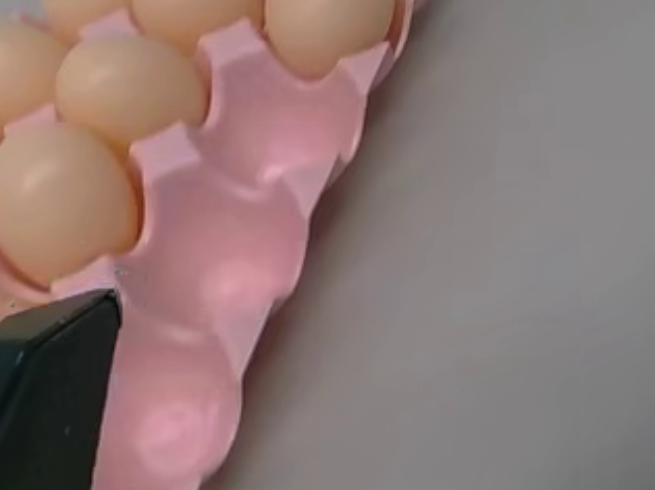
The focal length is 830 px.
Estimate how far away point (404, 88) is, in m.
0.276
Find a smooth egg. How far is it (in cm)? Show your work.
Position in the image: (121, 86)
Edge pixels: (58, 113), (193, 63)
Size in the image = √((193 − 58)² + (113 − 63)²) = 144 px
True size ≈ 4.2 cm
Distance = focal length × true size / size in the image = 830 × 4.2 / 144 = 24.2 cm
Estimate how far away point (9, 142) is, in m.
0.223
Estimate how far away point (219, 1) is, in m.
0.254
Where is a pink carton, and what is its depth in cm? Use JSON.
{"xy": [233, 185], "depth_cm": 23.2}
